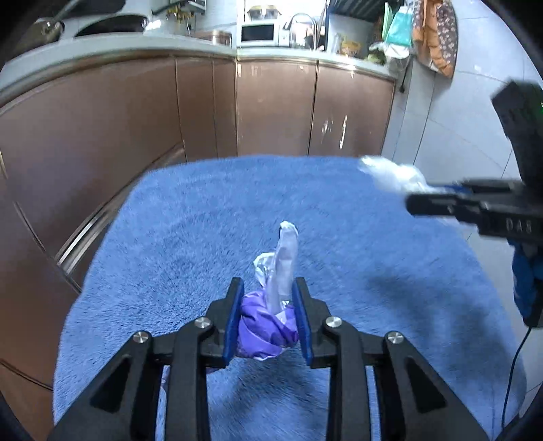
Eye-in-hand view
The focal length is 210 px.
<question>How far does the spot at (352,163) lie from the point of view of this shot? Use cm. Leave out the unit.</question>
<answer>40.7</answer>
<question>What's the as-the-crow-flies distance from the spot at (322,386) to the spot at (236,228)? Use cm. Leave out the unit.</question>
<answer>19.7</answer>
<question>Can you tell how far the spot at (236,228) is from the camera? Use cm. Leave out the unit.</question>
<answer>25.5</answer>
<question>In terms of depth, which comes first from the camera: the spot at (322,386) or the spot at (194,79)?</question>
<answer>spot at (322,386)</answer>
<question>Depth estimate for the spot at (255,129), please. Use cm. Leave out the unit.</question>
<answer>115.0</answer>
